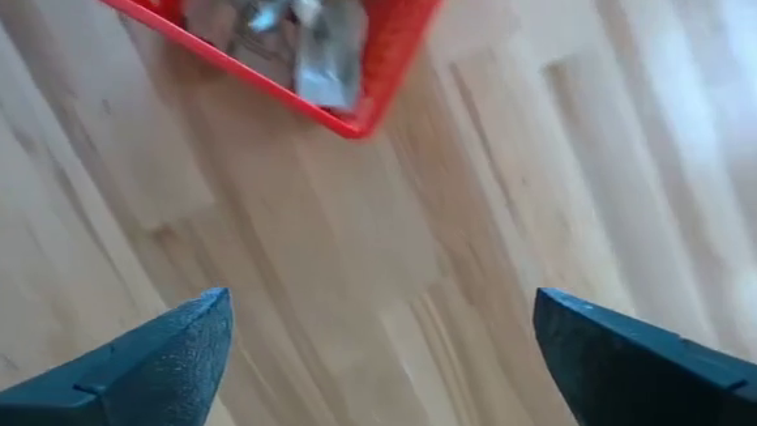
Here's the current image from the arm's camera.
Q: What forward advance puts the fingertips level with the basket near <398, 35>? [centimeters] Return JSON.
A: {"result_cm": 9}
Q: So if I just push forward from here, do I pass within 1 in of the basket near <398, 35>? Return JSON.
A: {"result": false}
